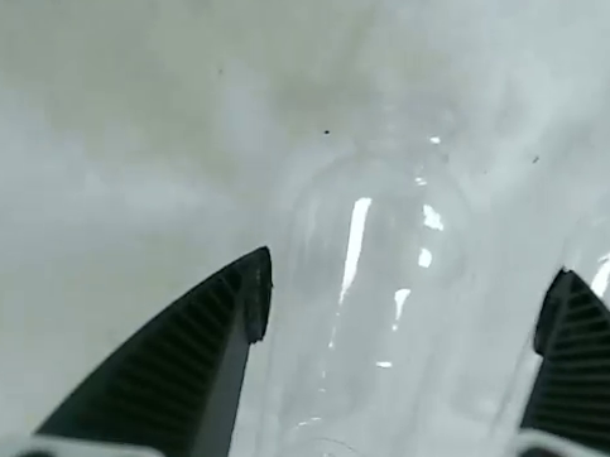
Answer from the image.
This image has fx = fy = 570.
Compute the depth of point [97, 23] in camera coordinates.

I'd estimate 12.3 cm.

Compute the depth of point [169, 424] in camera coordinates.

I'd estimate 8.6 cm.

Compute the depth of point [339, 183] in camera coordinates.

I'd estimate 14.4 cm.

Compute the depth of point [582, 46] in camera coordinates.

I'd estimate 13.3 cm.

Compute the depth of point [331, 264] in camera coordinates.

I'd estimate 15.3 cm.

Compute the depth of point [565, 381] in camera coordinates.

I'd estimate 9.2 cm.

